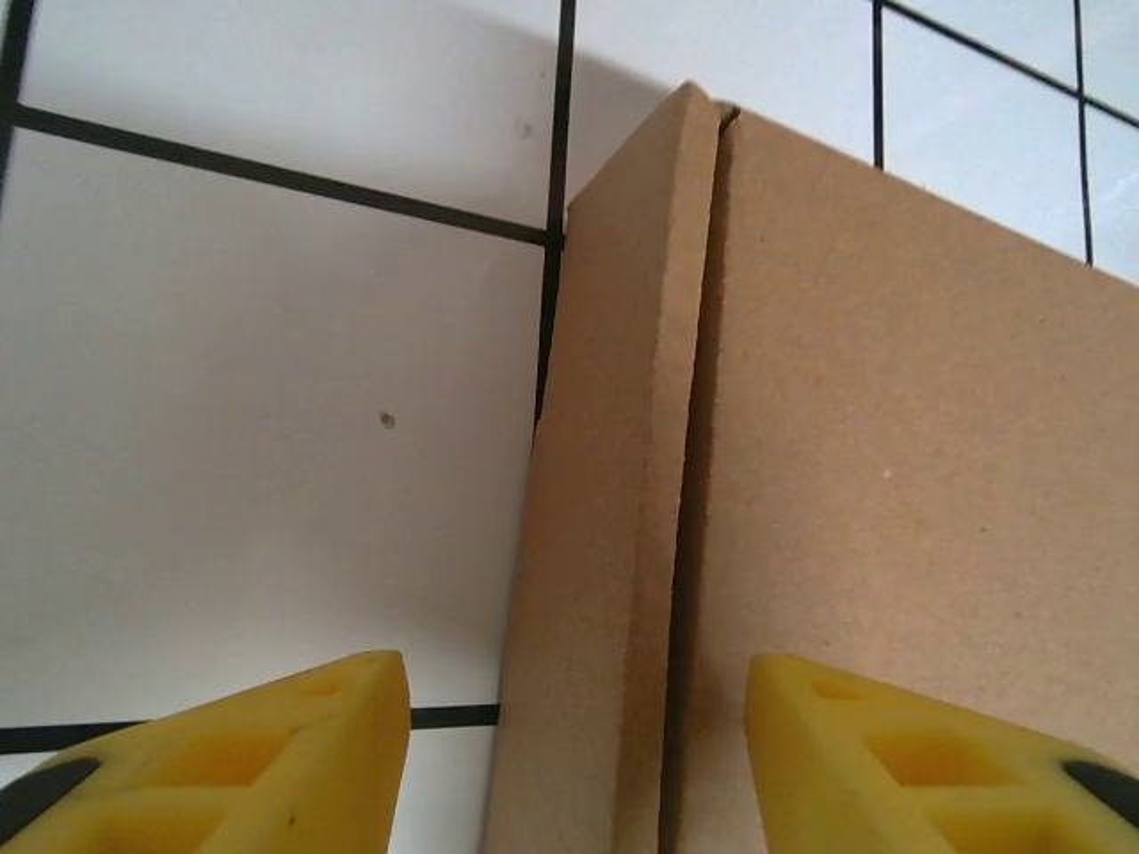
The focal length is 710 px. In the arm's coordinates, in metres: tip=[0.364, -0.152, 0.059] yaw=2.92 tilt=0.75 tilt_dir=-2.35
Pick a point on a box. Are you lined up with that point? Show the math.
Box: at (837, 436)
Going straight down, the gripper lands at: (463, 639)
Offset right in the picture ≈ 0.045 m
Offset up in the picture ≈ 0.036 m
Picture right, in the arm's axes = (cos(yaw), sin(yaw)) = (cos(2.92), sin(2.92)) = (-0.976, 0.220)
Picture up, in the arm's axes = (-sin(yaw), cos(yaw)) = (-0.220, -0.976)
Move = offset right · picture right + offset up · picture up = 0.045 · (-0.976, 0.220) + 0.036 · (-0.220, -0.976) = (-0.052, -0.025) m
New position = tip + move = (0.364, -0.152) + (-0.052, -0.025) = (0.312, -0.177) m
Distance to move = √((-0.052)² + (-0.025)²) = 0.058 m
Lined up (within 0.02 m)? 0.058 ≥ 0.02, so no
